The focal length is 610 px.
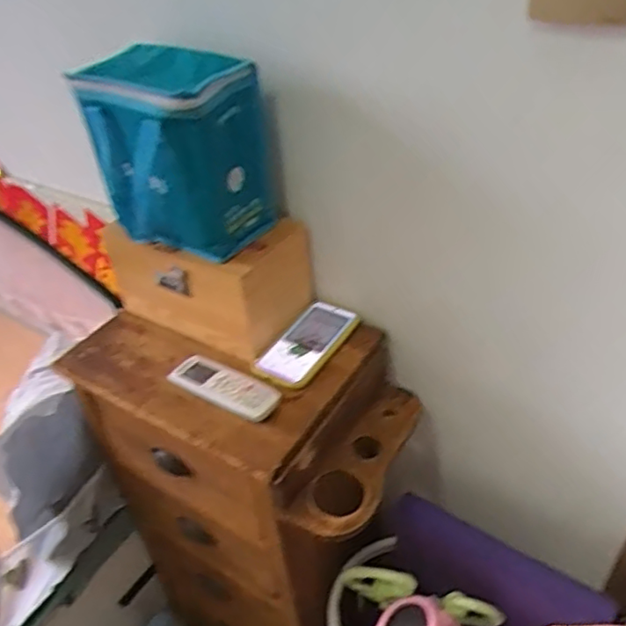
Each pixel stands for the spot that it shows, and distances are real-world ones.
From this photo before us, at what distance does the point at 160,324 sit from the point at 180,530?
1.243 feet

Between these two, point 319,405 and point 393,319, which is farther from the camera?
point 393,319

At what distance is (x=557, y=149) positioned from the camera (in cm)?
79.0

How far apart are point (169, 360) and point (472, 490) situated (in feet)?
1.65

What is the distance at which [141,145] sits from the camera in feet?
2.38

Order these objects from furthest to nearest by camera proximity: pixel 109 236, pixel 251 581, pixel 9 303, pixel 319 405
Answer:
pixel 9 303, pixel 251 581, pixel 109 236, pixel 319 405

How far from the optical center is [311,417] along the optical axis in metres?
0.78

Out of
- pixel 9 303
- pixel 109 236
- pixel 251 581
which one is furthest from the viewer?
pixel 9 303

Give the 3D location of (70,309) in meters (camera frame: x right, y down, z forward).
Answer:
(-0.543, -0.009, 1.359)

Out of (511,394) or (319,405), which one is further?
(511,394)

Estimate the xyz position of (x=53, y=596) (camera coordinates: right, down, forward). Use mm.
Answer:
(-442, 483, 1031)

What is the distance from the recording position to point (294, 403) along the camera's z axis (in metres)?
0.79

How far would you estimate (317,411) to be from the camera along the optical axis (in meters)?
0.78

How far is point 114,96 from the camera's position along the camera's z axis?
718 millimetres

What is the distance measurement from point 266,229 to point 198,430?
0.951ft

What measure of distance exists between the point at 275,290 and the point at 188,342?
7.29 inches

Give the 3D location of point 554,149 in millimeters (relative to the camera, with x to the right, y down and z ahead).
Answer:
(318, -215, 797)

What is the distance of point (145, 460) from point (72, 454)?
201 mm

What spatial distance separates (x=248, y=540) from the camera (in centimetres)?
90.8

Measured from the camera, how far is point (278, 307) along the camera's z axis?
84.7 centimetres

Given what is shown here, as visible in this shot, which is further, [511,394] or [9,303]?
[9,303]

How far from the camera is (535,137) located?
2.667 feet

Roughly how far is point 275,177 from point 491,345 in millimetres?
429
